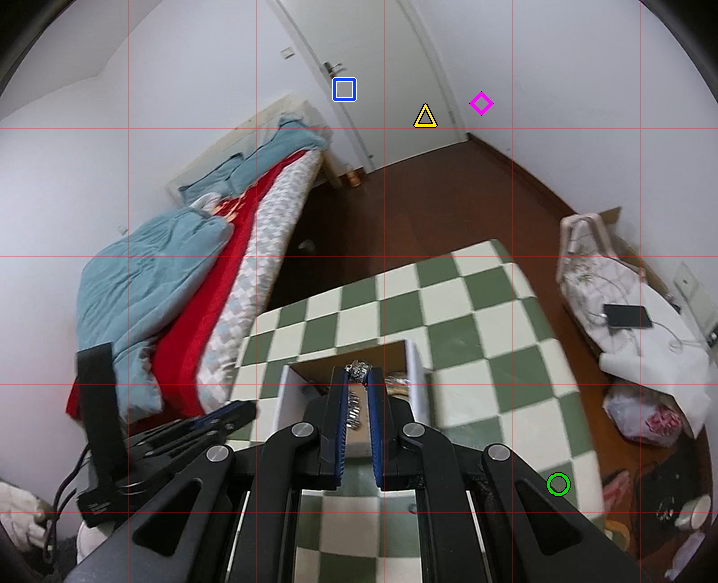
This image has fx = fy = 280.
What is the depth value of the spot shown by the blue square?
About 1660 mm.
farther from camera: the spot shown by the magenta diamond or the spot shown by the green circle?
The spot shown by the magenta diamond.
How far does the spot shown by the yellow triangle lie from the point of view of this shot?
About 1807 mm.
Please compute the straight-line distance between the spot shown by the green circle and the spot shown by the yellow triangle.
About 2382 mm.
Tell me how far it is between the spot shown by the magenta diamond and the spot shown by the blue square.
About 1033 mm.
